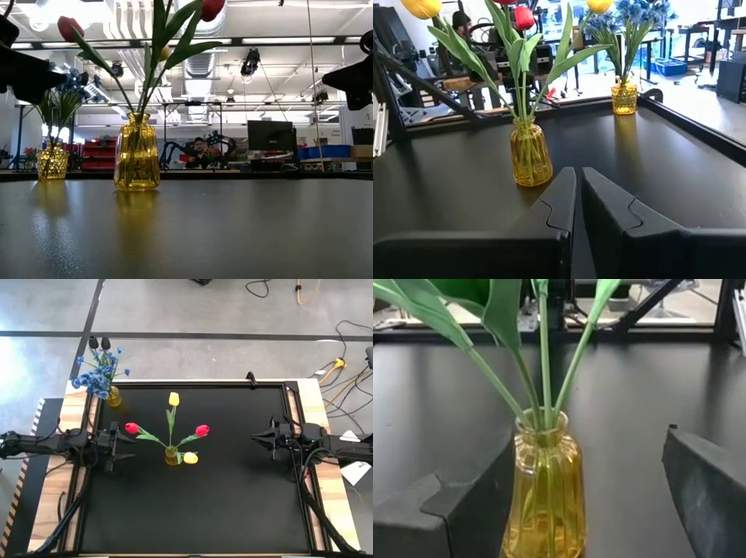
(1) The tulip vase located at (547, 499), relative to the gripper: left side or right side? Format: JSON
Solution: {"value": "left"}
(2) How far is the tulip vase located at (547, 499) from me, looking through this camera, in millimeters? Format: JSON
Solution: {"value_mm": 239}
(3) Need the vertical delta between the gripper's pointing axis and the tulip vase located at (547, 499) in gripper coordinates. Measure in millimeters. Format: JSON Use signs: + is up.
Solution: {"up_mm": -101}
